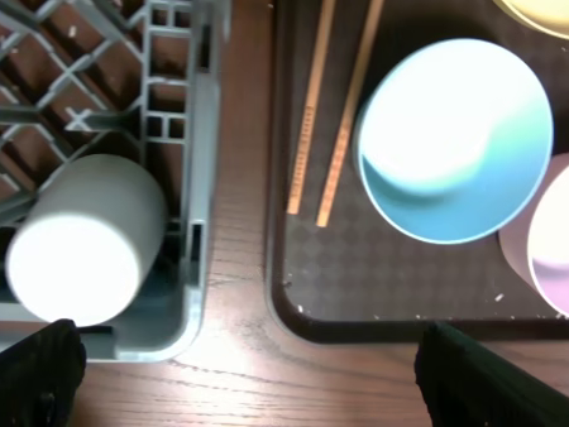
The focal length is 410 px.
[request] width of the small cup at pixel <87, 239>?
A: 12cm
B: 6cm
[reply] B
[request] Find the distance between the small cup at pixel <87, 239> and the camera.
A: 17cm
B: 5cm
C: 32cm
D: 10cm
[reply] A
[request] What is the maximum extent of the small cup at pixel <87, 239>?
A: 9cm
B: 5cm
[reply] A
